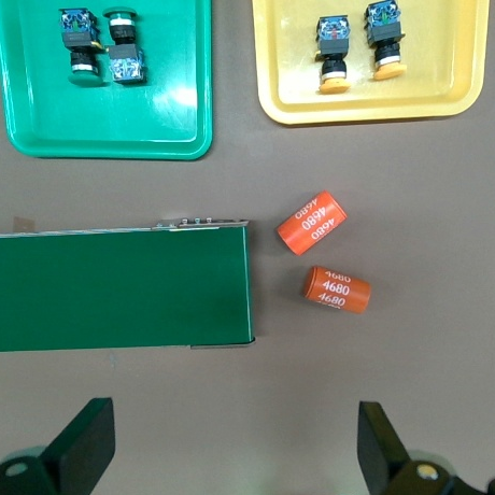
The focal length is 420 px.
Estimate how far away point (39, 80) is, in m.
0.516
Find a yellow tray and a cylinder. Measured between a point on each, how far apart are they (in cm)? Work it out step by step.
Yellow tray: at (442, 45), depth ≈ 50.0 cm
Cylinder: at (335, 290), depth ≈ 54.3 cm
Gap in the image plane ≈ 32.4 cm
Depth gap = 54.3 − 50.0 = 4.3 cm
Total distance = √(gap in the image plane² + depth gap²) = √(32.4² + 4.3²) = 32.7 cm
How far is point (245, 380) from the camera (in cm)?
61.6
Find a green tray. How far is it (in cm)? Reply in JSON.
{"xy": [158, 118], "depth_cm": 52.6}
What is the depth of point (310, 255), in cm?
56.8
